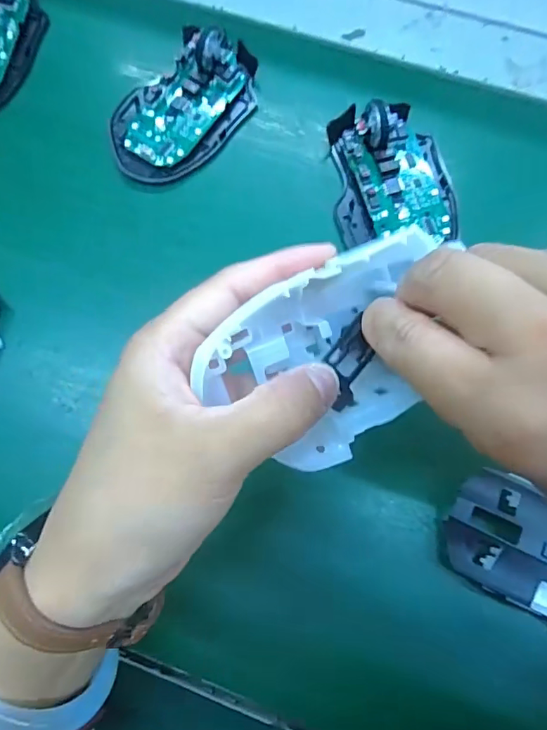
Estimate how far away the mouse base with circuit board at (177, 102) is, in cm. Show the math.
Edges: (242, 42), (128, 178)
Real size ≈ 11.6 cm
Apparent size = √((242 − 128)² + (178 − 42)²) = 177 px
Focal length ≈ 480 px
Depth = focal length × real size ÷ apparent size = 480 × 11.6 ÷ 177 = 31.5 cm
